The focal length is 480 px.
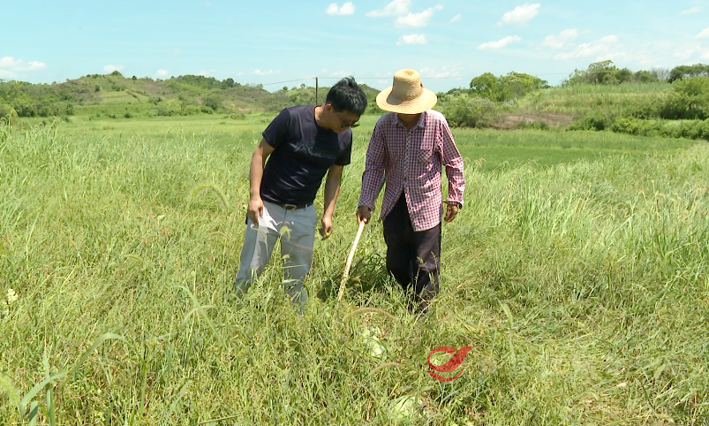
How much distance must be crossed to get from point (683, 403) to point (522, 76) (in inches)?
2233

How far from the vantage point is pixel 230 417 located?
1.67m

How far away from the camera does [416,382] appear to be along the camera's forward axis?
208cm

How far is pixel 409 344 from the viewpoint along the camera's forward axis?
2.36 metres

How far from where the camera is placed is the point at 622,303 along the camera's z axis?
10.0 feet

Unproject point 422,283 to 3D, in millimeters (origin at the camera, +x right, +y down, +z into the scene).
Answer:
(418, 432, 2947)

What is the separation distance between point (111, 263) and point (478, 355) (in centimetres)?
208

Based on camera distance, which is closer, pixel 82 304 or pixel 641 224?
pixel 82 304

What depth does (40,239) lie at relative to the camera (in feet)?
10.1

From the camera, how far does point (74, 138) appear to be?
21.6 ft

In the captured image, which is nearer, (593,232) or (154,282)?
(154,282)

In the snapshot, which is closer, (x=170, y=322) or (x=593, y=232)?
(x=170, y=322)

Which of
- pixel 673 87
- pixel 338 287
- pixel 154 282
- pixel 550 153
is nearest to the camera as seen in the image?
pixel 154 282

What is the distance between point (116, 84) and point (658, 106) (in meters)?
46.7

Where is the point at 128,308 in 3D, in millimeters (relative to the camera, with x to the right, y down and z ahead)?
(-1067, 452, 2262)

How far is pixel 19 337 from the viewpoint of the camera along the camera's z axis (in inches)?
77.9

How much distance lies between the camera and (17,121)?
596cm

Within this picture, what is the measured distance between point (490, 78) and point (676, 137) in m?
26.6

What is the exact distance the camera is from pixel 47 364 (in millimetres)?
1506

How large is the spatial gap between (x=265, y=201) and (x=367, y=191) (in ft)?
2.25

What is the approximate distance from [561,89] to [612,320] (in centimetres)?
3539

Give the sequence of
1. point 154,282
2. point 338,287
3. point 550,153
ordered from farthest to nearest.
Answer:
point 550,153
point 338,287
point 154,282

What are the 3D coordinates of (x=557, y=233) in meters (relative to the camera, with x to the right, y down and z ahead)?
(1.72, 0.18, 4.06)
